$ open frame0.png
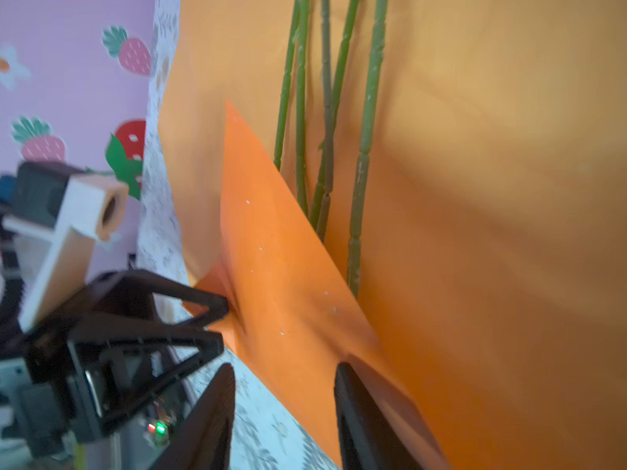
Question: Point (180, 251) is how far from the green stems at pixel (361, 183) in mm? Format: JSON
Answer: {"value_mm": 286}

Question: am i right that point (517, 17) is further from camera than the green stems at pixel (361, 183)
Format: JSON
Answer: {"value": false}

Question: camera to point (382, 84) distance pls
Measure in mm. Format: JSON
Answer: {"value_mm": 125}

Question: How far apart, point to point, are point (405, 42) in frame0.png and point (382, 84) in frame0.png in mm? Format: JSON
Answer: {"value_mm": 17}

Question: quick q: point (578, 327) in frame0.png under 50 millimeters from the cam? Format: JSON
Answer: {"value": false}

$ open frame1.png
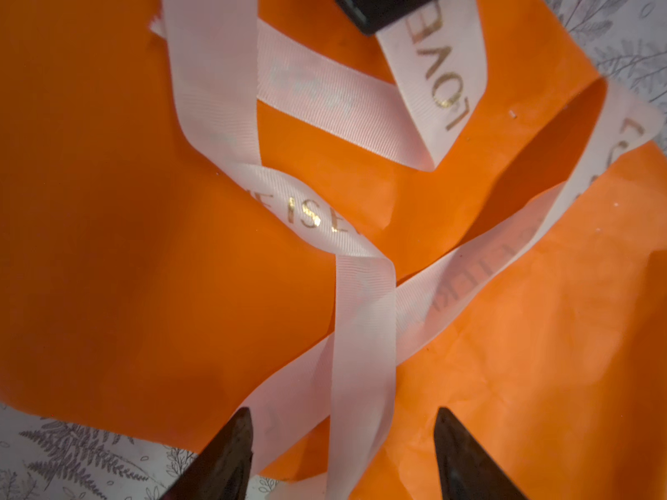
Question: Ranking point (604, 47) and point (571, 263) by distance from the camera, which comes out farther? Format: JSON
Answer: {"value": "point (604, 47)"}

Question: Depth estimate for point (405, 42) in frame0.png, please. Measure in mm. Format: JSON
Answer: {"value_mm": 116}

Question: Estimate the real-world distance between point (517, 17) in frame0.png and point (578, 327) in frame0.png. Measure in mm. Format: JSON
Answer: {"value_mm": 91}

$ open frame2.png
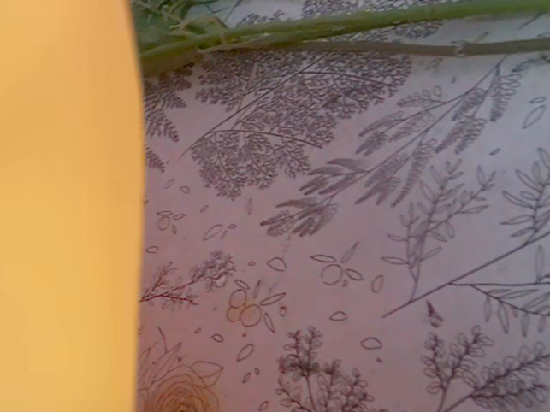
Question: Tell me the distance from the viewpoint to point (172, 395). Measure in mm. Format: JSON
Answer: {"value_mm": 248}

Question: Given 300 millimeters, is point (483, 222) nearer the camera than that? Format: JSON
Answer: {"value": true}

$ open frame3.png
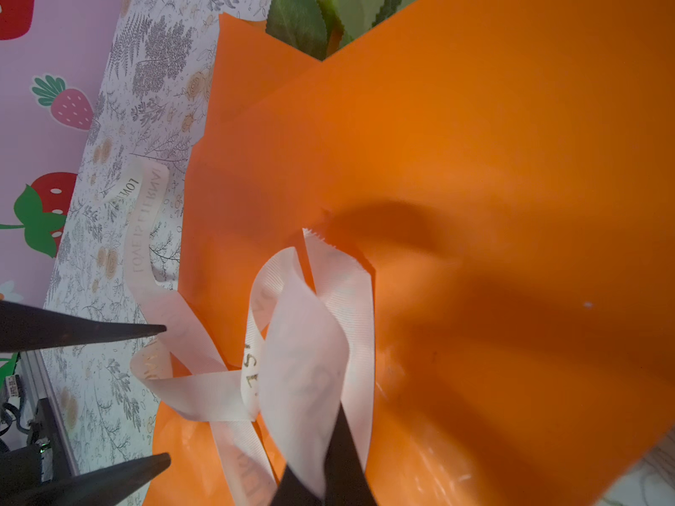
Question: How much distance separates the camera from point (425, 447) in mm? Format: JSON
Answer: {"value_mm": 107}

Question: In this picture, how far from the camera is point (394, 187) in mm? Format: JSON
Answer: {"value_mm": 108}

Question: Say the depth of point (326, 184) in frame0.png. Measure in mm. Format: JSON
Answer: {"value_mm": 148}

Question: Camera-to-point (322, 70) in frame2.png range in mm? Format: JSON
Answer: {"value_mm": 284}

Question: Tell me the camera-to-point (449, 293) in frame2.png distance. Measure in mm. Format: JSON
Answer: {"value_mm": 217}

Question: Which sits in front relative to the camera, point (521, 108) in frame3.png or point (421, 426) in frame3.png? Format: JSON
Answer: {"value": "point (521, 108) in frame3.png"}

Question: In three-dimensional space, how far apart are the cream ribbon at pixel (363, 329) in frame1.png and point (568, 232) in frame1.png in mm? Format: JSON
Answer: {"value_mm": 89}

